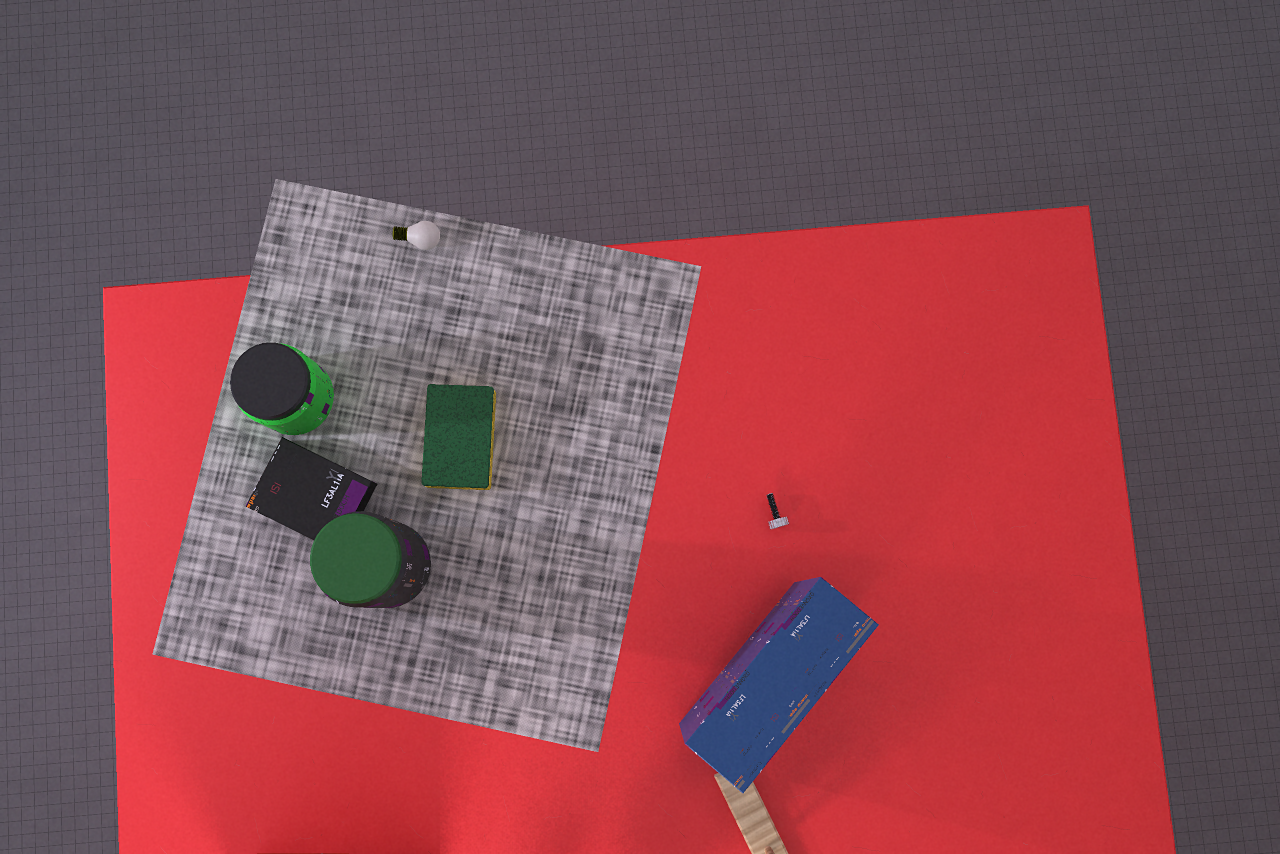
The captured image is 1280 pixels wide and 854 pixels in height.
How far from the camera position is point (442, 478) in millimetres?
1251

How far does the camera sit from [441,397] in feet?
4.139

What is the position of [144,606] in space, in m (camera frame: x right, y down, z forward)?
(-0.468, 0.170, 1.263)

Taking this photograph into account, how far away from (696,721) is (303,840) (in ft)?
1.328

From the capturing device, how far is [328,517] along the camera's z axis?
49.05 inches

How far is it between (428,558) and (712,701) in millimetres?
312

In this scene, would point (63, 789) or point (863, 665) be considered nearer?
point (863, 665)

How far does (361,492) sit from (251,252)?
3.325 feet

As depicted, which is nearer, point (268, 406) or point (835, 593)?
point (835, 593)

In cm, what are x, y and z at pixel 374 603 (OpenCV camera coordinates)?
(-22.4, 14.9, 113.1)

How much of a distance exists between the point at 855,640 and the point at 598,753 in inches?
12.16

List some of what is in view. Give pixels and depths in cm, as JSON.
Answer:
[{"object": "bulb", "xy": [419, 234], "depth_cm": 128.3}, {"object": "jar", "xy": [369, 561], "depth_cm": 111.6}]

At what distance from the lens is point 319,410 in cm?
124.8

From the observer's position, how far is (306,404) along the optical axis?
3.971 feet

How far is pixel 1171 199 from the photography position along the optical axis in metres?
2.136

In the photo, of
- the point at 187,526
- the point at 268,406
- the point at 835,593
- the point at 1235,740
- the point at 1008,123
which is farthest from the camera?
the point at 1008,123

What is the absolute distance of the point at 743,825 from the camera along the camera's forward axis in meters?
1.221

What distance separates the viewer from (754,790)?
1225mm
